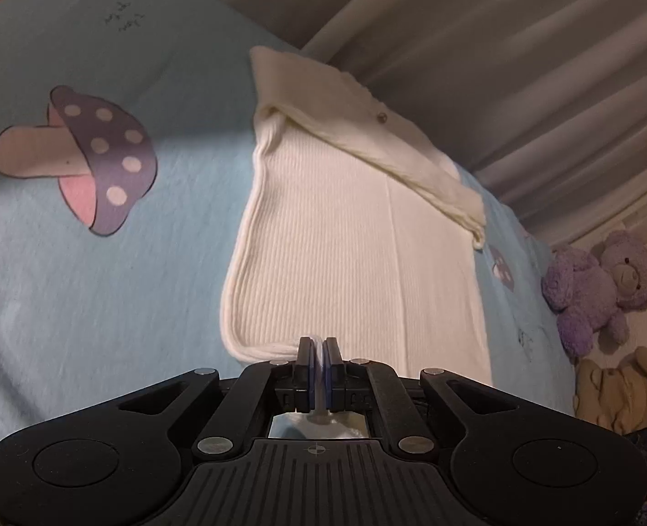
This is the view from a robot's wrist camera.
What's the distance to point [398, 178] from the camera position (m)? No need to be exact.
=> 0.44m.
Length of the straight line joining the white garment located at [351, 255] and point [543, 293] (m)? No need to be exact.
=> 0.59m.
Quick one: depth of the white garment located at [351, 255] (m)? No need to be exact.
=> 0.31m.
